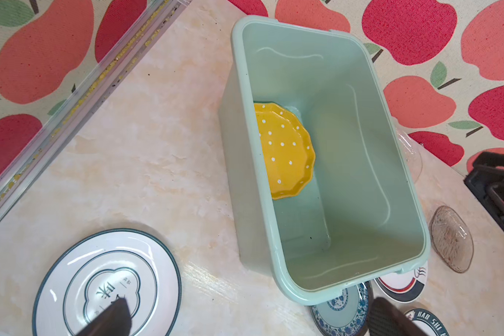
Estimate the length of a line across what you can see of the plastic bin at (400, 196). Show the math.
Real size ≈ 35.3 cm
Edge pixels: (261, 17), (348, 287)
Apparent size = √((348 − 261)² + (287 − 17)²) = 284 px
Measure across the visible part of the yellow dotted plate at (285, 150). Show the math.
Real size ≈ 18.6 cm
Edge pixels: (279, 105), (297, 195)
Apparent size = √((297 − 279)² + (195 − 105)²) = 92 px
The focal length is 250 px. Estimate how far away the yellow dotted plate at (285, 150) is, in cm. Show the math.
Depth = focal length × real size / apparent size = 250 × 18.6 / 92 = 50.5 cm
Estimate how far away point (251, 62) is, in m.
0.415
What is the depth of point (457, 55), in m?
0.534
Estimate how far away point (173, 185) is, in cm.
43.7
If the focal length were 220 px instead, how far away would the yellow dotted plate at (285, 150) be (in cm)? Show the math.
Depth = focal length × real size / apparent size = 220 × 18.6 / 92 = 44.5 cm
